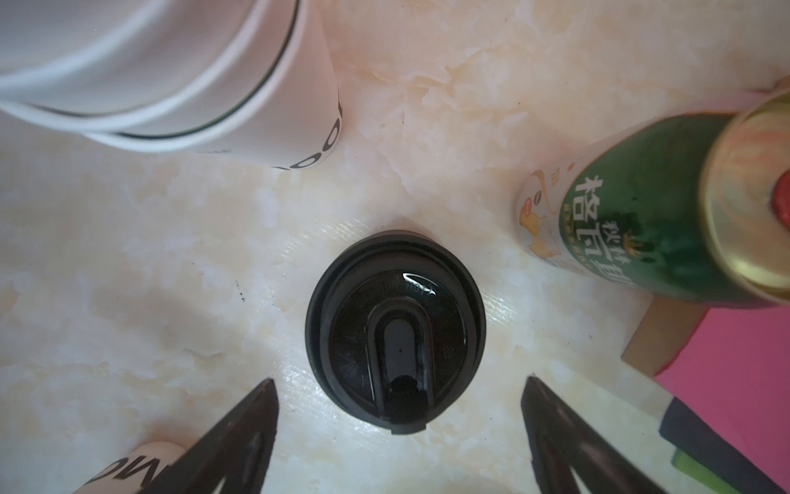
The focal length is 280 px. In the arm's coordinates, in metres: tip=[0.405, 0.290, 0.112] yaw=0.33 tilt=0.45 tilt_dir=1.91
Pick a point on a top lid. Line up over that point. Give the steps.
Top lid: pixel (393, 325)
Spot straight below the gripper: (396, 353)
Error right in the picture: about -0.001 m
Error up in the picture: about 0.012 m
Picture right, in the arm's axes = (cos(yaw), sin(yaw)) = (cos(0.33), sin(0.33)) = (0.946, 0.324)
Picture up, in the arm's axes = (-sin(yaw), cos(yaw)) = (-0.324, 0.946)
Move = error right * picture right + error up * picture up = -0.001 * (0.946, 0.324) + 0.012 * (-0.324, 0.946) = (-0.005, 0.011) m
Goal = tip + move = (0.405, 0.290) + (-0.005, 0.011) = (0.400, 0.301) m
Distance to move = sqrt((-0.005)^2 + 0.011^2) = 0.012 m
Lined up before the move (within 0.02 m)? 0.012 < 0.02, so yes
